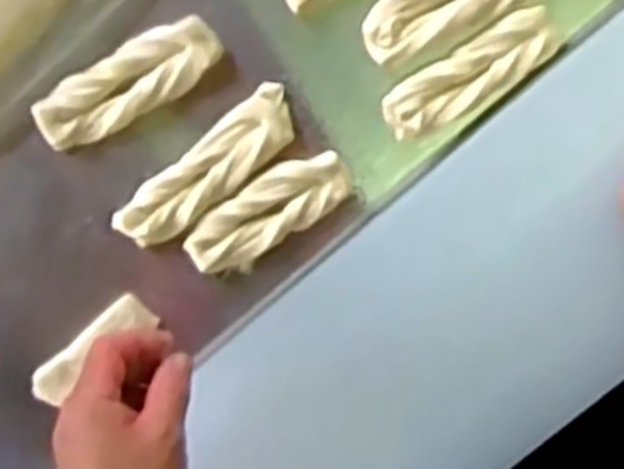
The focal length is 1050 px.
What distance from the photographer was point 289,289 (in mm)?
676

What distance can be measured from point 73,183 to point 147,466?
0.22 meters

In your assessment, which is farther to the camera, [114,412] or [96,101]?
[96,101]

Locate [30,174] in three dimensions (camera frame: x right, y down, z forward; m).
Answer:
(-0.187, -0.040, 0.689)

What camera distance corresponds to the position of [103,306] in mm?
705

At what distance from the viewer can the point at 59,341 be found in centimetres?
70.9

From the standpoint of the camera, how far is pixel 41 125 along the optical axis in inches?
26.25

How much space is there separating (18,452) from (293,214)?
0.870 feet

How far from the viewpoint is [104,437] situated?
21.97 inches

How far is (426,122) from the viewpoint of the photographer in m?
0.65

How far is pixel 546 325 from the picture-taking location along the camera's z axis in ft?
2.32

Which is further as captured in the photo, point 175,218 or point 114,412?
point 175,218

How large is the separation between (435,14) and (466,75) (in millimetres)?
42

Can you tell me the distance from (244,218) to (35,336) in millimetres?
171

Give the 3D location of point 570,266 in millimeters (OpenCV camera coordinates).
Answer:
(169, 20, 704)

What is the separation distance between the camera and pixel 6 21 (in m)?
0.65

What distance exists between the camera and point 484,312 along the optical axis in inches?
27.12

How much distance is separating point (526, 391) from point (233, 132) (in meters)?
0.26

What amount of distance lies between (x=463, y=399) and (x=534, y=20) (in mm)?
245

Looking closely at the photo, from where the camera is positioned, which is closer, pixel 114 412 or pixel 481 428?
pixel 114 412

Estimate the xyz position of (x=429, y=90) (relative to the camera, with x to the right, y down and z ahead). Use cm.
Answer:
(7.3, -8.9, 65.4)
